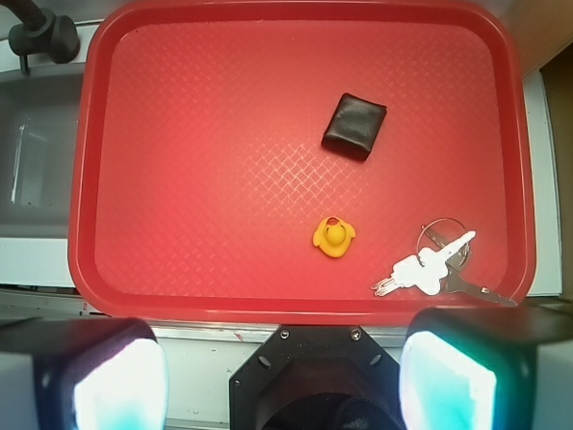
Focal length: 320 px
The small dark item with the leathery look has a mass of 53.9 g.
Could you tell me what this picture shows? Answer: A red tray beside a sink holds a small dark wallet-like item, a yellow toy duck and a bunch of keys, with part of a gripper visible at the bottom.
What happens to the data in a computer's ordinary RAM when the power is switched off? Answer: It is lost, because ordinary RAM needs power to keep its data.
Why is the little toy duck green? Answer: It isn't green; it's yellow.
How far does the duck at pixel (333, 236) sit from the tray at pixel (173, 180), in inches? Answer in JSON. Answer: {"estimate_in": 6.1}
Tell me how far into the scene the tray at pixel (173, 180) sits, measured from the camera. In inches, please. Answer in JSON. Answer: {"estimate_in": 11.5}
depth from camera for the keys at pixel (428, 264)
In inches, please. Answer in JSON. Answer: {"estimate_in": 10.9}
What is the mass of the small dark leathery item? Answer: Its mass is 53.9 g.
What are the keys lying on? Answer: The red tray.
